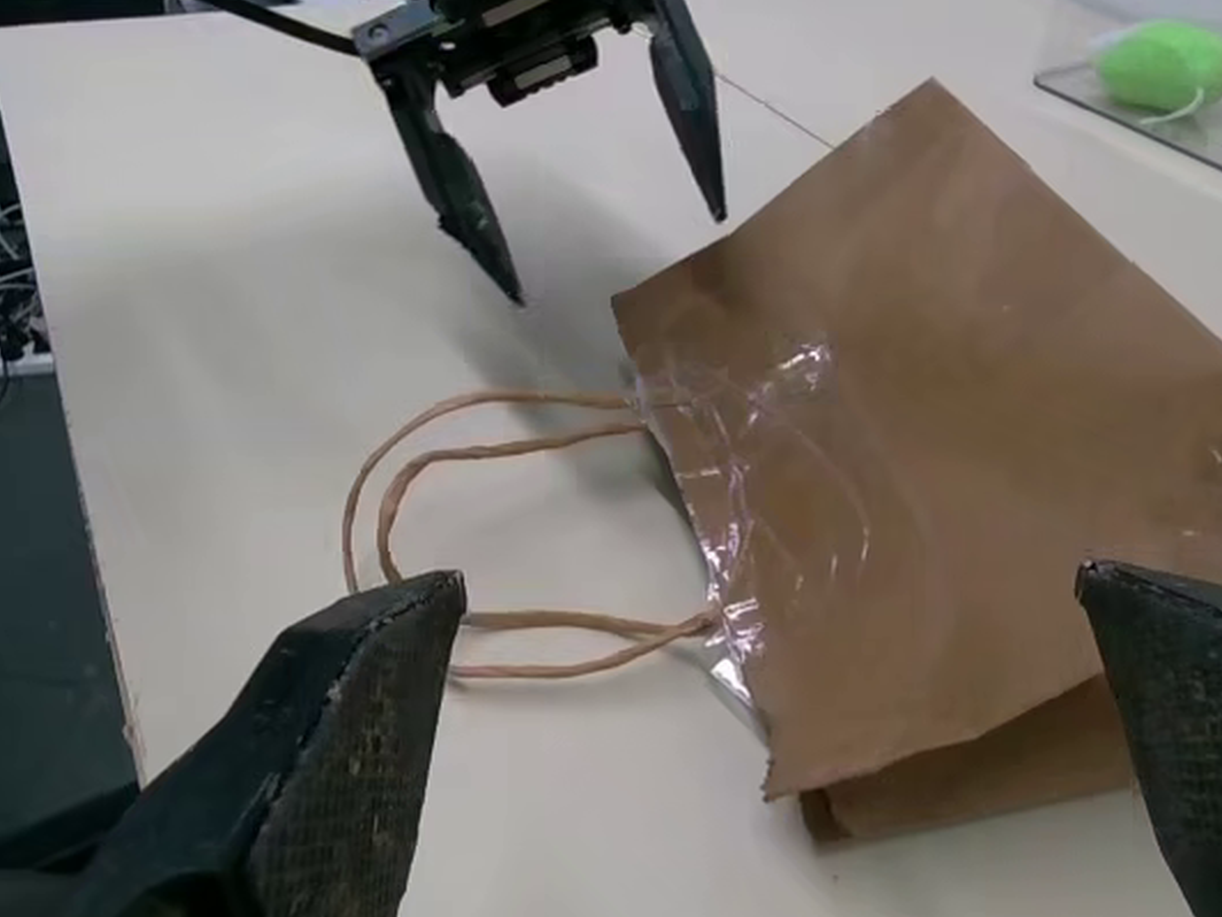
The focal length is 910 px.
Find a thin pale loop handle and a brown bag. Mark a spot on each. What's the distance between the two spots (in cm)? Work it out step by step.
Thin pale loop handle: pixel (653, 635), depth ≈ 24.0 cm
Brown bag: pixel (924, 398), depth ≈ 23.9 cm
Difference in the image plane ≈ 9.5 cm
Depth difference = 24.0 - 23.9 = 0.1 cm
Distance = √(difference in the image plane² + depth difference²) = √(9.5² + 0.1²) = 9.5 cm
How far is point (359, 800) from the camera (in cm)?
7.1
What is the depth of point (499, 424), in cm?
29.4
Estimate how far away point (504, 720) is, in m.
0.22
